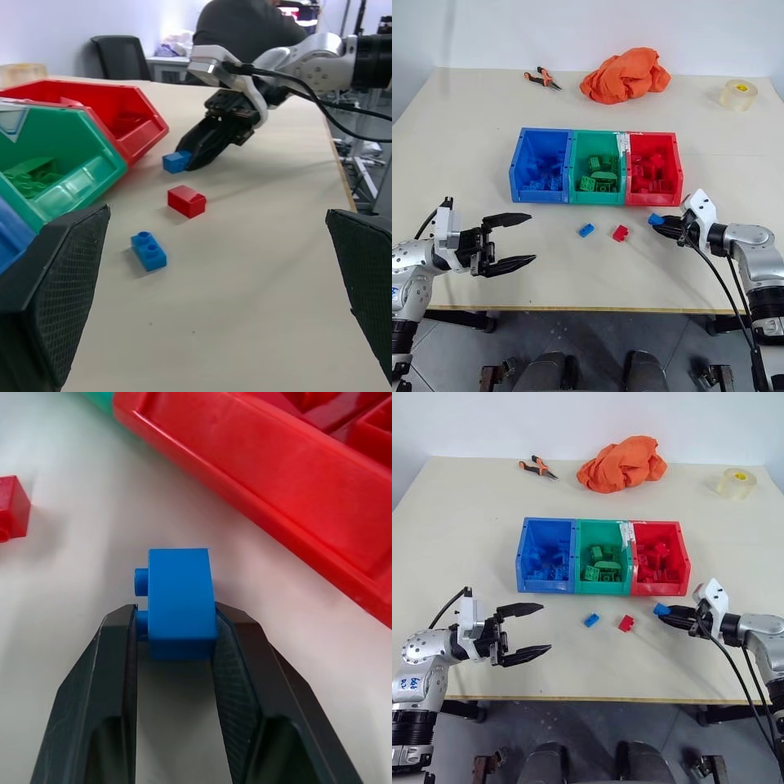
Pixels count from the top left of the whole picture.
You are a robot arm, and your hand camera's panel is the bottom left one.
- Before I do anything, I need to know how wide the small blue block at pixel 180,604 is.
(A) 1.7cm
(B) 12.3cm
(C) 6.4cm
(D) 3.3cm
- A
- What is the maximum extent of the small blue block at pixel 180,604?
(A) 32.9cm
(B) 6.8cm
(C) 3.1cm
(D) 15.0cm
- C
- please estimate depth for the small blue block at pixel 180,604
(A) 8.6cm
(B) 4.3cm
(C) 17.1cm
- A
